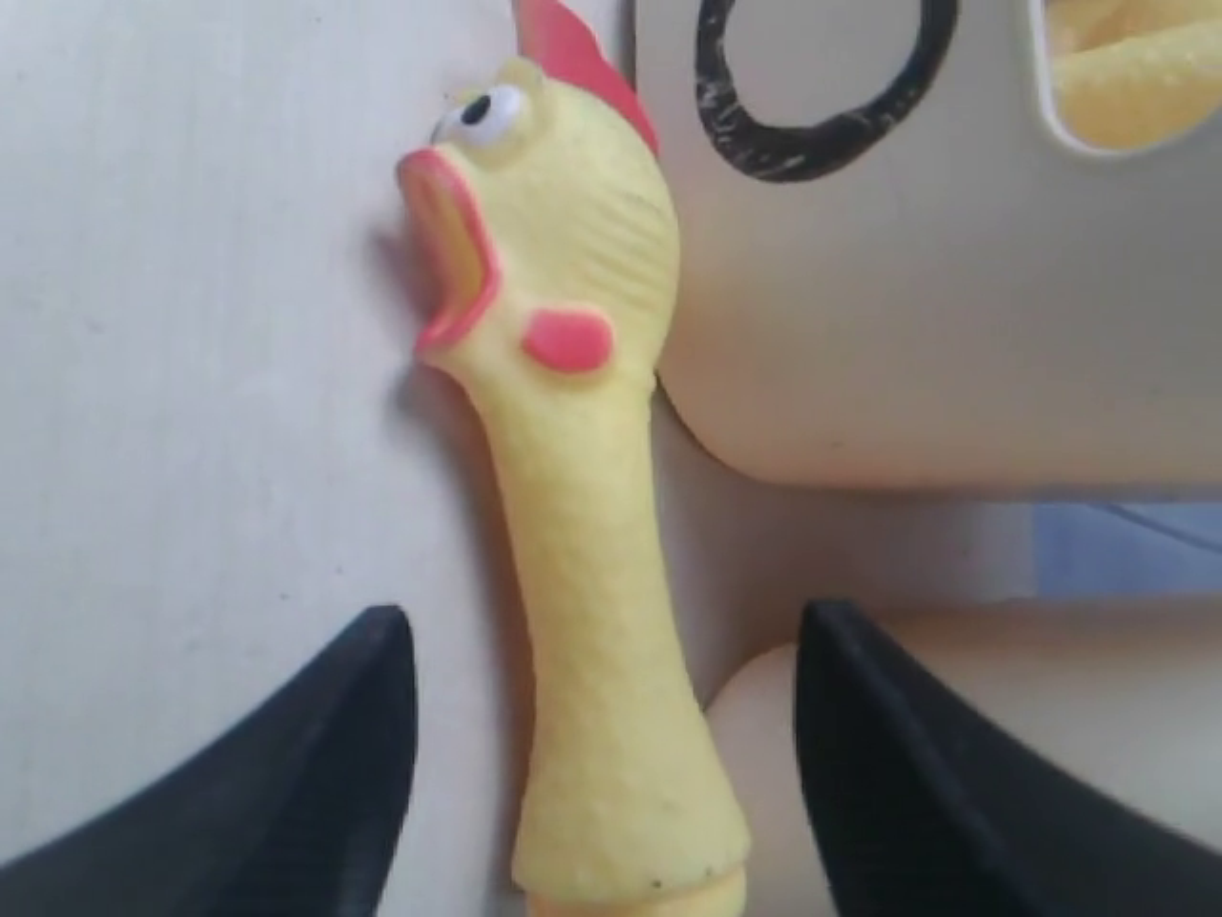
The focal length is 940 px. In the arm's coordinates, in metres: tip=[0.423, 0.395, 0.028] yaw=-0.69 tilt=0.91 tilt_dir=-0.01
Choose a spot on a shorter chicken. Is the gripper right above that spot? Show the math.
Shorter chicken: pixel (545, 287)
Going straight down, the gripper lands at: (375, 641)
Offset right in the picture ≈ 0.016 m
Offset up in the picture ≈ 0.060 m
Picture right, in the arm's axes = (cos(yaw), sin(yaw)) = (cos(-0.69), sin(-0.69)) = (0.771, -0.637)
Picture up, in the arm's axes = (-sin(yaw), cos(yaw)) = (0.637, 0.771)
Move = offset right · picture right + offset up · picture up = 0.016 · (0.771, -0.637) + 0.060 · (0.637, 0.771) = (0.051, 0.036) m
New position = tip + move = (0.423, 0.395) + (0.051, 0.036) = (0.474, 0.431) m
Distance to move = √(0.051² + 0.036²) = 0.062 m
Lined up (within 0.02 m)? 0.062 ≥ 0.02, so no
